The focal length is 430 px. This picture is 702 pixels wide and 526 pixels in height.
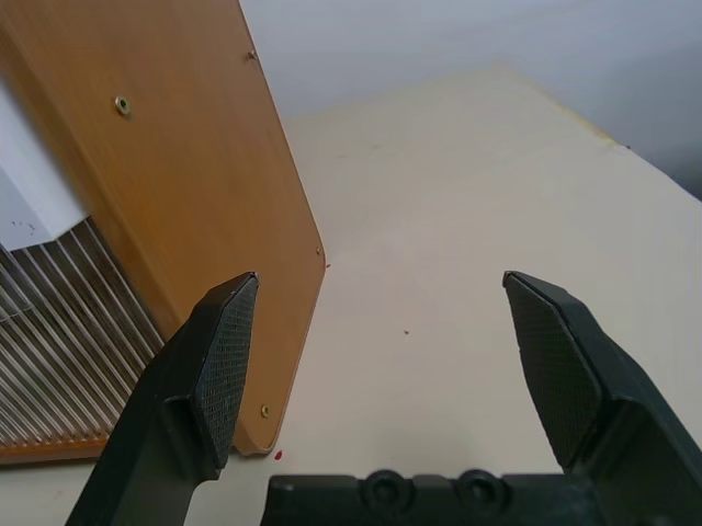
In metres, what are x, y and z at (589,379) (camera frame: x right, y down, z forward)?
(0.040, 0.019, 0.070)

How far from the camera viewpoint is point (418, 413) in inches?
7.94

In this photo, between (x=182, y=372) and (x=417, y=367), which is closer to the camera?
(x=182, y=372)

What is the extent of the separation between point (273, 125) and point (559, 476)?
0.773 ft

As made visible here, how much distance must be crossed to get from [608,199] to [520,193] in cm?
6.0

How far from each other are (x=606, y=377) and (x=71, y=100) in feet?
0.476

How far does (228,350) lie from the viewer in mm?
87

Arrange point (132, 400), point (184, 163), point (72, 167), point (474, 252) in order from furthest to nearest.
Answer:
point (474, 252), point (184, 163), point (72, 167), point (132, 400)

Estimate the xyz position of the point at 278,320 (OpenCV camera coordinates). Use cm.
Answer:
(-3.4, 3.0, 22.1)

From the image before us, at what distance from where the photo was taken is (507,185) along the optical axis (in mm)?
348

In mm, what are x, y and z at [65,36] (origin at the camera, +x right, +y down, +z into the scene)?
(-80, -64, 121)

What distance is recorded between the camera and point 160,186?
0.139 meters

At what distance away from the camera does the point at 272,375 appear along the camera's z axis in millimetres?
217

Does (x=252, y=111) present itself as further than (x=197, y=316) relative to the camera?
Yes

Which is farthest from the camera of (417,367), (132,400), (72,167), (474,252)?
(474,252)

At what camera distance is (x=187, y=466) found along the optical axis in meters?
0.074

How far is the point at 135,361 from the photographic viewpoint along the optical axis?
0.571 feet

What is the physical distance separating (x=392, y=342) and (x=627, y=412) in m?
0.180

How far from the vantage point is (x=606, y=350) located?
7.4cm

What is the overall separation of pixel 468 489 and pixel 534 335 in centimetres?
4.2

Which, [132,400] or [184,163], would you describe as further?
[184,163]

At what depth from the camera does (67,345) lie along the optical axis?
0.567 feet
